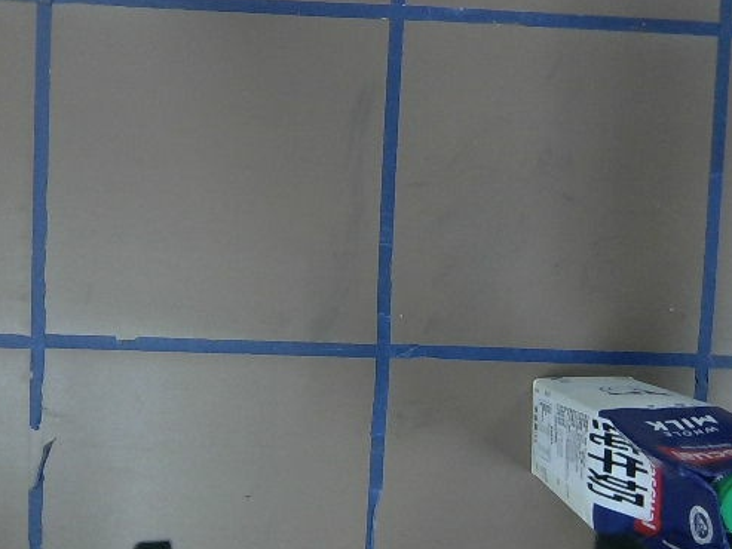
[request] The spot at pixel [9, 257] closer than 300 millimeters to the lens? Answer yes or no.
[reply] no
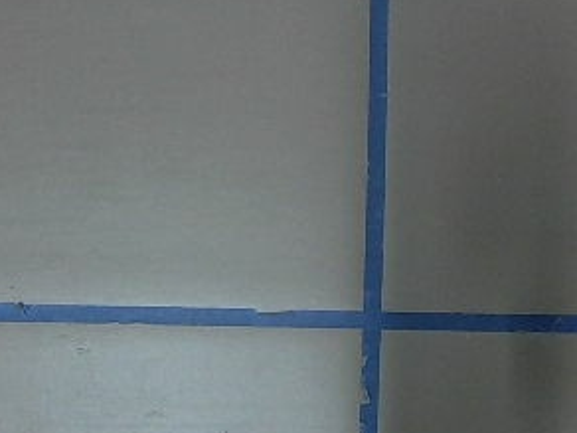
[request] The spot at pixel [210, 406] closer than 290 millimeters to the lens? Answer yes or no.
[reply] no
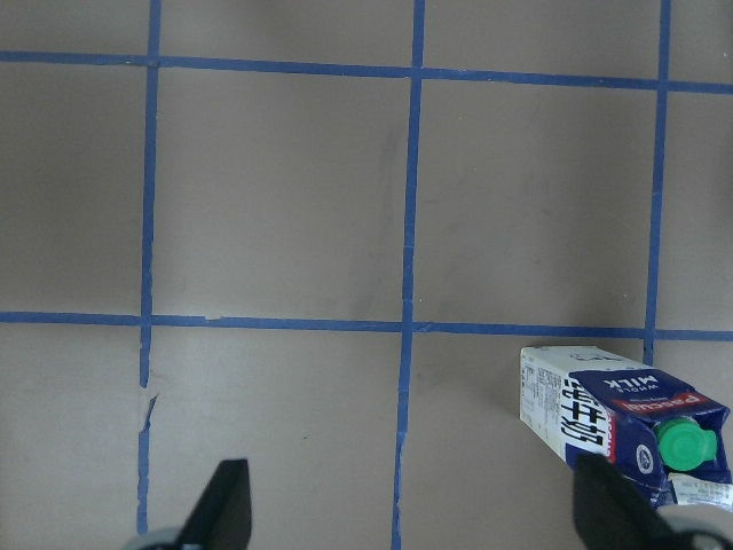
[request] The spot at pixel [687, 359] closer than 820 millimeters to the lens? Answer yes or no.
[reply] yes
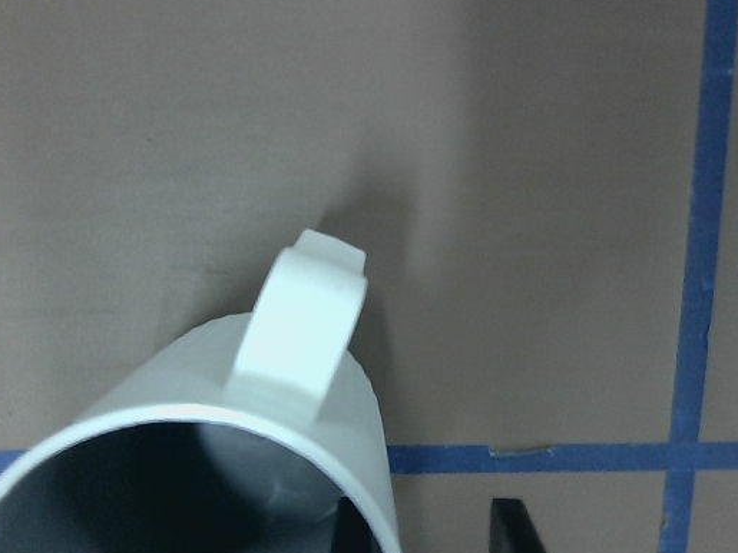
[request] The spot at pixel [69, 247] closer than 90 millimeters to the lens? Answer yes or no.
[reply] no
